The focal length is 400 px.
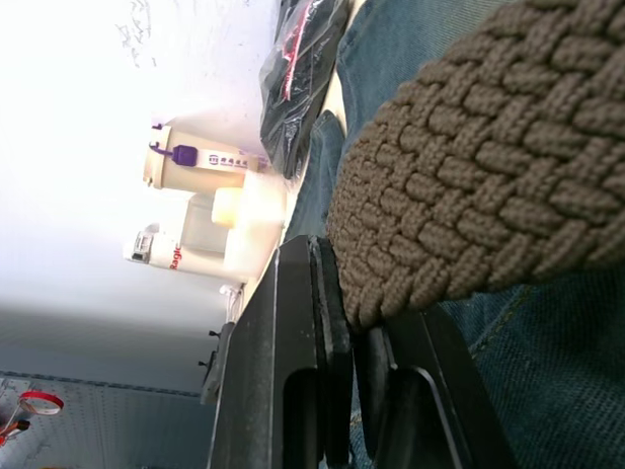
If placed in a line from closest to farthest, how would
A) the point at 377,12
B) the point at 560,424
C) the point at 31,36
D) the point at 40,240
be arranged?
1. the point at 560,424
2. the point at 377,12
3. the point at 31,36
4. the point at 40,240

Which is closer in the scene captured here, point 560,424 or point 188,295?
point 560,424

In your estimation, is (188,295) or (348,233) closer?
(348,233)

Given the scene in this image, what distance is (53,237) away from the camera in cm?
78.9

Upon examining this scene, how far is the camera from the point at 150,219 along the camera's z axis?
2.479ft

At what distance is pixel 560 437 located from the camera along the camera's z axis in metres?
0.089

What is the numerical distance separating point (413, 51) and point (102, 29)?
487mm

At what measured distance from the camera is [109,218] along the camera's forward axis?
76.0 centimetres

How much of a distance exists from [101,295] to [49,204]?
25.1cm

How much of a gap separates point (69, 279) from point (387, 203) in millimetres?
972

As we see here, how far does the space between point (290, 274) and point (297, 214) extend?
0.386 meters

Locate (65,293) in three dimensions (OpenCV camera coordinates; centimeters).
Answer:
(-56.5, 13.4, 89.0)

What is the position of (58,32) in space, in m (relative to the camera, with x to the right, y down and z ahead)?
(-0.358, -0.283, 0.542)

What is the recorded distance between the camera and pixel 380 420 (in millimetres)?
62

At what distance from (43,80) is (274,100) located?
0.373 m

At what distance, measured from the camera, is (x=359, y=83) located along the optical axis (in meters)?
0.344

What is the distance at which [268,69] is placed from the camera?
0.528 metres

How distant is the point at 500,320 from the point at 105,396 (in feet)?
3.347

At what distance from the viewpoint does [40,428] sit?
3.340 feet

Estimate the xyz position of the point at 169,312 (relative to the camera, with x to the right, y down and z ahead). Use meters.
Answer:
(-0.343, 0.186, 0.939)

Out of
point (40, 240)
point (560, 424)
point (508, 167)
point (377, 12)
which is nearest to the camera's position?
point (508, 167)

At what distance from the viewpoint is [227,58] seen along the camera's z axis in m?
0.567

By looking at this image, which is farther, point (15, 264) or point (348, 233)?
point (15, 264)
